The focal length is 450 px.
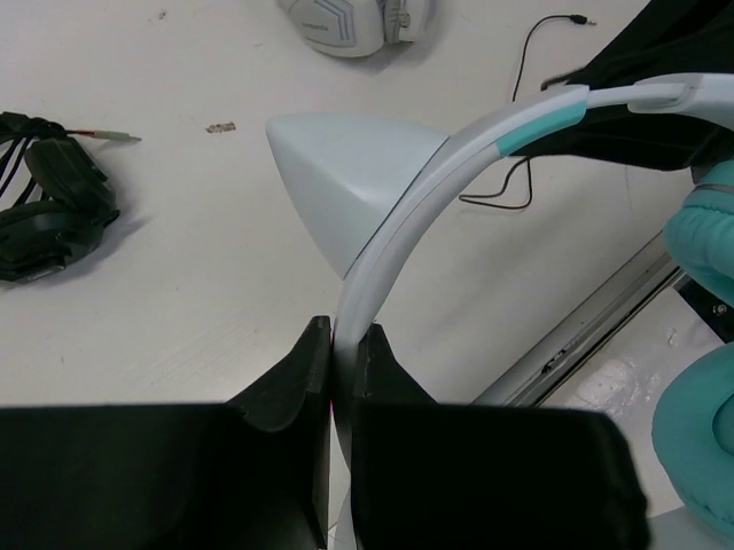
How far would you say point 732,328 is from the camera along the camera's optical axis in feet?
1.452

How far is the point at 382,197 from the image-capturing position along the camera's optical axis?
11.6 cm

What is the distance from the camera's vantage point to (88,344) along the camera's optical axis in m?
0.418

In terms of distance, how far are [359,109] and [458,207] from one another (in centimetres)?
15.7

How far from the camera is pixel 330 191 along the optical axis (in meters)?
0.121

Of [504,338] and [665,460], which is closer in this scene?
[665,460]

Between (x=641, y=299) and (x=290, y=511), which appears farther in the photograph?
(x=641, y=299)

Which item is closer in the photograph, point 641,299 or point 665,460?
point 665,460

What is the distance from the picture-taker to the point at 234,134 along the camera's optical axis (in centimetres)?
48.4

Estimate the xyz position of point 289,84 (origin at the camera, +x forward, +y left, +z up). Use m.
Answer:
(0.505, 0.087, 0.220)

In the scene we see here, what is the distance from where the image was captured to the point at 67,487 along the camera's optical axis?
3.0 centimetres

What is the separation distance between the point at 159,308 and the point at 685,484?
0.417m

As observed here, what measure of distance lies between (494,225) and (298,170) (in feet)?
1.261

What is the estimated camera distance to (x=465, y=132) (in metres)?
0.114

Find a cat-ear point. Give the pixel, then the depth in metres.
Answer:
(345, 172), 0.118 metres

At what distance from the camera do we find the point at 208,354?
0.423m

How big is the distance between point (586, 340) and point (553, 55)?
1.127ft

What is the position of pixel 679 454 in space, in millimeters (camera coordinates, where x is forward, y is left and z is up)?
(155, -109, -61)
